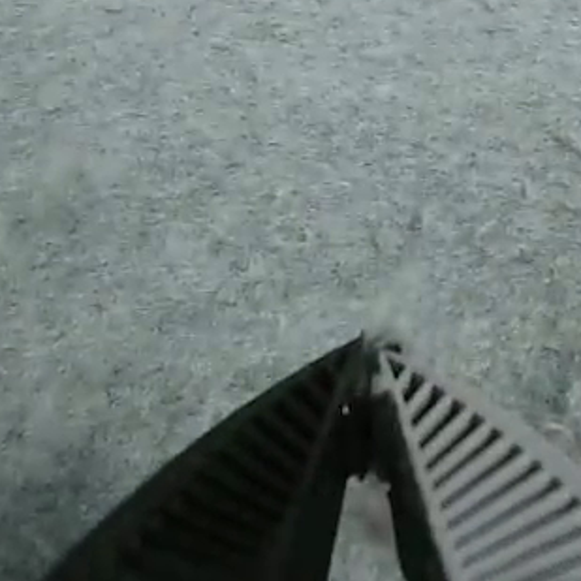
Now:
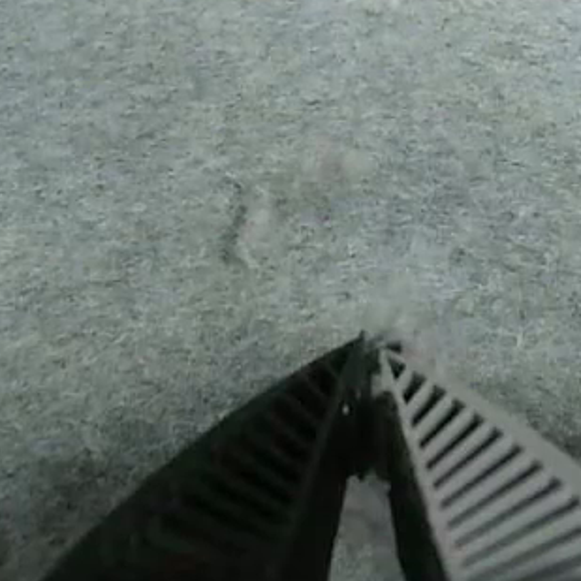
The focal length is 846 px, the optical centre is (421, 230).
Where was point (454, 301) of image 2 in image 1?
[214, 293]
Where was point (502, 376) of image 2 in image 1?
[269, 360]
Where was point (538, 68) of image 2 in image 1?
[290, 45]
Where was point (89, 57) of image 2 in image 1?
out of view
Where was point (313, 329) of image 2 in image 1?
[65, 348]
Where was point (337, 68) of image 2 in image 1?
[77, 72]
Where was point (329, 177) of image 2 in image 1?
[75, 187]
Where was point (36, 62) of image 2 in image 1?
out of view
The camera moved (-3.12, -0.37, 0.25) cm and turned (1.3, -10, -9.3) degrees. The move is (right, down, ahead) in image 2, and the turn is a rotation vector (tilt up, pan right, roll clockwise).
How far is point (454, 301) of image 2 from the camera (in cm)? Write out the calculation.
Same point in image 1: (214, 293)
Lens distortion: small
Corrected for the turn = (214, 293) rotated by (-1.3, 10, 9.3) degrees = (356, 289)
Parallax in x = 356 - 454 = -98 px
Pixels from centre = 356 - 421 = -65 px
Depth = (focal length * move right - pixels from centre * move ahead) / parallax = (846 * (-3.12) - (-65) * 0.25) / (-98) = (-2639.52 - (-16.25)) / (-98) = -2623.27 / (-98) = 26.8 cm
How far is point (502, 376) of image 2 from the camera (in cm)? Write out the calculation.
Same point in image 1: (269, 360)
Lens distortion: small
Corrected for the turn = (269, 360) rotated by (-1.3, 10, 9.3) degrees = (397, 363)
Parallax in x = 397 - 502 = -105 px
Pixels from centre = 397 - 421 = -24 px
Depth = (focal length * move right - pixels from centre * move ahead) / parallax = (846 * (-3.12) - (-24) * 0.25) / (-105) = (-2639.52 - (-6)) / (-105) = -2633.52 / (-105) = 25.1 cm
